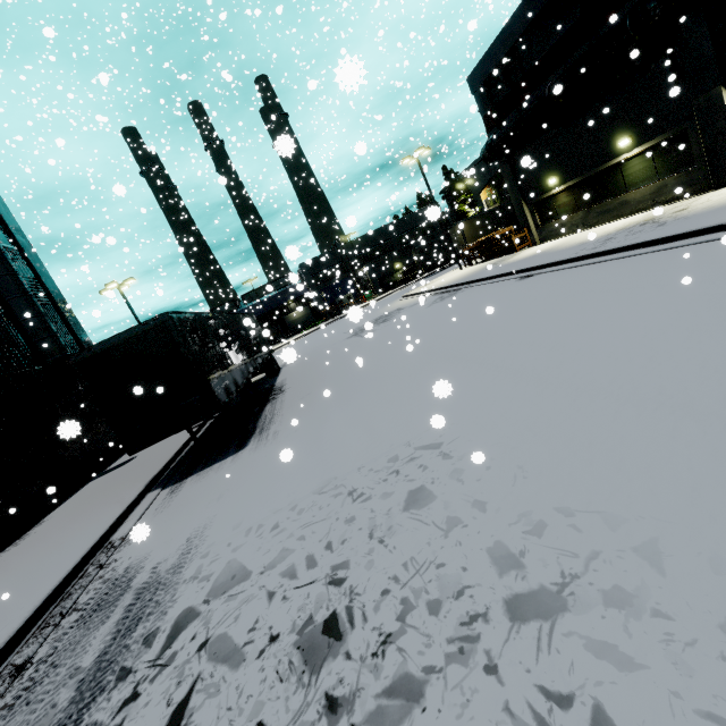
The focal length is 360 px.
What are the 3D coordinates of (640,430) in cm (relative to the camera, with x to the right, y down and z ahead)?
(282, 69, 370)

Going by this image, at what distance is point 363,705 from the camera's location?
242 cm

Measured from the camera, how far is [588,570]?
102 inches

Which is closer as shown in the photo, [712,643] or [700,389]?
[712,643]

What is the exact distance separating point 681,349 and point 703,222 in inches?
287

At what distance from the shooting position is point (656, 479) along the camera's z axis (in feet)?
10.0

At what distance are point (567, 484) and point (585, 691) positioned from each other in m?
1.75

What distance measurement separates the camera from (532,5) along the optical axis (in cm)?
1652

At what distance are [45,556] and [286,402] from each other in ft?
23.6

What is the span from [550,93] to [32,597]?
2387 centimetres

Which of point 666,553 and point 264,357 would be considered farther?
point 264,357

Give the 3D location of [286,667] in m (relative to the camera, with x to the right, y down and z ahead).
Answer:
(-0.62, 2.47, 2.94)

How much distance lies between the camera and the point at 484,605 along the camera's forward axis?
2689 mm

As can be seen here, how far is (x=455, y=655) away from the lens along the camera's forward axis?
8.09 feet

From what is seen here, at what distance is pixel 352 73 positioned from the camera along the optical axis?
181 centimetres

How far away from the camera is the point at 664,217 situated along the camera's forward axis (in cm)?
1245

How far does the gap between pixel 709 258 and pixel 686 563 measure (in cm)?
802

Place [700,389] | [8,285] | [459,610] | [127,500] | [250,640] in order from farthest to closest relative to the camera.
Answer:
1. [8,285]
2. [127,500]
3. [700,389]
4. [250,640]
5. [459,610]

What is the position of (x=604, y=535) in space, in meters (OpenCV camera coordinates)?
(1.86, 1.33, 2.80)

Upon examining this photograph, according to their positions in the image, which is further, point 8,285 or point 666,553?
point 8,285

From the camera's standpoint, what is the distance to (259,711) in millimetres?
2705

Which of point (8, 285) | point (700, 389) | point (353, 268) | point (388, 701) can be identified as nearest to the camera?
point (388, 701)

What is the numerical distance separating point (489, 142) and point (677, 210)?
12396 mm
